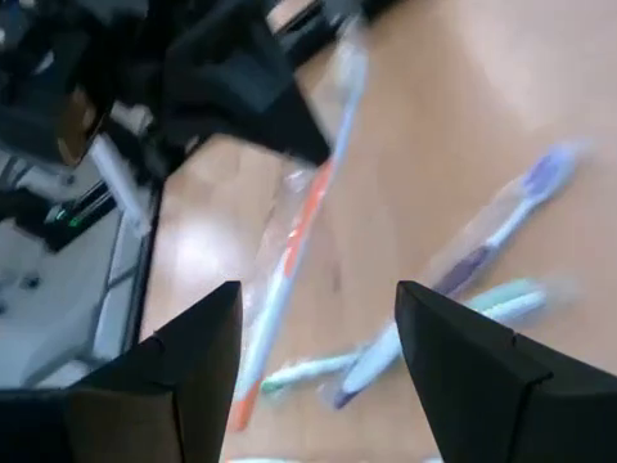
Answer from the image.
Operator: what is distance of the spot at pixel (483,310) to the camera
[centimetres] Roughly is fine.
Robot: 21 cm.
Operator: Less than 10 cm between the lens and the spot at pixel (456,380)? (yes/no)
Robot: Yes.
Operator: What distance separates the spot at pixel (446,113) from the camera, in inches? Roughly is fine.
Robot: 12 in.
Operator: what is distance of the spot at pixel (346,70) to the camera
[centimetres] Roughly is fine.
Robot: 41 cm.
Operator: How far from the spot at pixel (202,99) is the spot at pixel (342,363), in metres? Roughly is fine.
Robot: 0.17 m.
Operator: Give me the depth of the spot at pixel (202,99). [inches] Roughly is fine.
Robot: 7 in.
